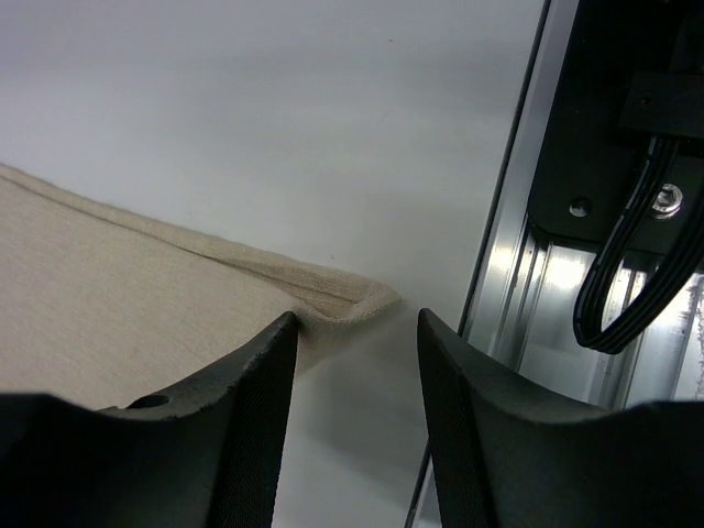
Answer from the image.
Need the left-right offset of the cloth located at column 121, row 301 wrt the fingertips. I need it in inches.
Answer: For the cloth located at column 121, row 301: 4.7 inches left.
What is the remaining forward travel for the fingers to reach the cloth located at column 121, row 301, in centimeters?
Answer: Around 4.4 centimeters forward.
